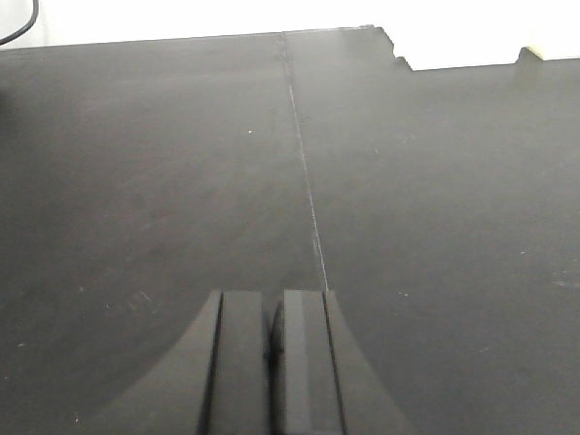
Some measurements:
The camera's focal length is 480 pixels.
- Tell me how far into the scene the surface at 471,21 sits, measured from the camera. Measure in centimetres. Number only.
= 57.1
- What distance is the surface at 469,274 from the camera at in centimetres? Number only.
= 31.7
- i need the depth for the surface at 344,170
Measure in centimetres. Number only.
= 42.4
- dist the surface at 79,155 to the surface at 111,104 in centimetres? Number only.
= 12.0
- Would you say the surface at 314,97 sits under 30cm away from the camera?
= no
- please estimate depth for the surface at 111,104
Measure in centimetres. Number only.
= 56.5
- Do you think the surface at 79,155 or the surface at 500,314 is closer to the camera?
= surface at 500,314
